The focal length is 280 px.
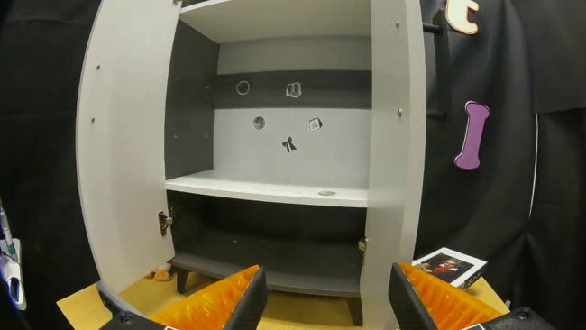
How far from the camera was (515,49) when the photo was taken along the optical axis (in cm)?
70.4

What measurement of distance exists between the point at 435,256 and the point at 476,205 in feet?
1.504

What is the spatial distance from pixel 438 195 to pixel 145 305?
987 millimetres

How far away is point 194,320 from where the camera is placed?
90 millimetres

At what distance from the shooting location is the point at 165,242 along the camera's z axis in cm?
54.4

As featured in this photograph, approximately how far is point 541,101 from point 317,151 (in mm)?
932

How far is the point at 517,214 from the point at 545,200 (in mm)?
149

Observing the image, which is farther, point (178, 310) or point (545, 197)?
point (545, 197)

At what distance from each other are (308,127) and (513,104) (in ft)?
2.642

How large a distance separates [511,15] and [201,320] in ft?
4.646

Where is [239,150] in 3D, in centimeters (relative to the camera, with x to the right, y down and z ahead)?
(-15.9, -5.0, 79.7)

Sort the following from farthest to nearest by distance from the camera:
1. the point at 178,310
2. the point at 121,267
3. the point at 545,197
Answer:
1. the point at 545,197
2. the point at 121,267
3. the point at 178,310

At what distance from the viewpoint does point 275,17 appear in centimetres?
56.9

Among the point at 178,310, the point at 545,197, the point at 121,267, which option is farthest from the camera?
the point at 545,197

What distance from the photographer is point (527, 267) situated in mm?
721

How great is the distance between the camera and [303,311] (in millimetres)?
492

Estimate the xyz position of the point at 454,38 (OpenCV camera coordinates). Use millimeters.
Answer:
(578, -546, 759)

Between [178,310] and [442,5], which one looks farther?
[442,5]

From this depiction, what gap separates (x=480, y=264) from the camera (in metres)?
0.457

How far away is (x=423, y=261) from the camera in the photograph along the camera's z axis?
20.49 inches

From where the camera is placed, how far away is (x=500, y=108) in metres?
0.766

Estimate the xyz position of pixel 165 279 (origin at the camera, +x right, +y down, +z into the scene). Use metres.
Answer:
(-0.368, 0.355, 0.631)

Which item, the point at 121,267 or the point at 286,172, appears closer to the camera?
the point at 121,267
